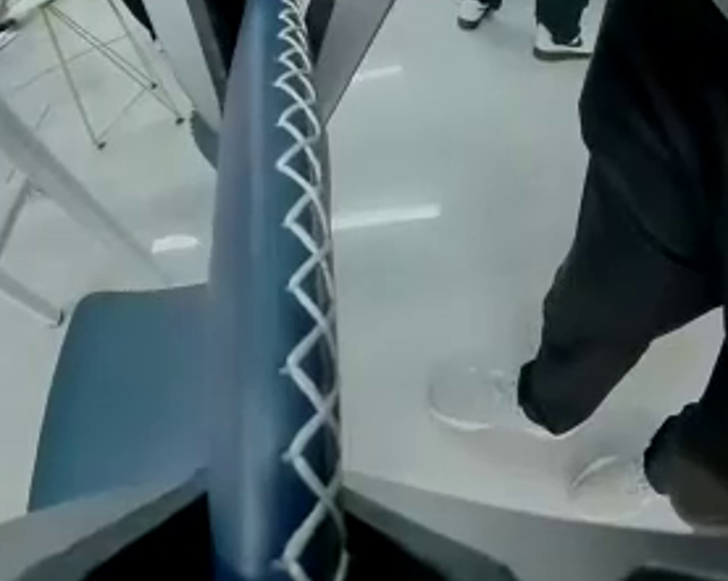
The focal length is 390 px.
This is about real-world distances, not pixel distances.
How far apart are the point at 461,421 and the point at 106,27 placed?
3092mm

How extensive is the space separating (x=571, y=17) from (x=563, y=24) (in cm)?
3.9

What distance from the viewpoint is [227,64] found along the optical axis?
0.14 m

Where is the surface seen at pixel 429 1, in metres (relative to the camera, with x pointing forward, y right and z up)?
(1.577, 0.366, 1.278)

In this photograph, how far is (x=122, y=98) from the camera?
1.55 m

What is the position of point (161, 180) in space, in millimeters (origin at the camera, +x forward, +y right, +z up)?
(1249, -710, 401)

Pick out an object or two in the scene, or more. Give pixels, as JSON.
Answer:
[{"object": "backrest", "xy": [266, 269]}]

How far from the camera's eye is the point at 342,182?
3.750ft

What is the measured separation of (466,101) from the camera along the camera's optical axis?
4.124ft

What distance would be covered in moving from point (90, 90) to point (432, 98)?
5.869 feet

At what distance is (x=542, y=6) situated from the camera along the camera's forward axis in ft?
3.64

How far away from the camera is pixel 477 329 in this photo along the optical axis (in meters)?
0.93

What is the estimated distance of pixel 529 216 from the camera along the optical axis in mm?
1049

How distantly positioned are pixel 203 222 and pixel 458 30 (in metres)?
1.26

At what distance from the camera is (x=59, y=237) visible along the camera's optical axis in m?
1.19

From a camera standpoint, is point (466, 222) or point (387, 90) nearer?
point (466, 222)

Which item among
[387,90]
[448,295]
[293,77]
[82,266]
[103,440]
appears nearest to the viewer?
[293,77]

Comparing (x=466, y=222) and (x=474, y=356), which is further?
(x=466, y=222)
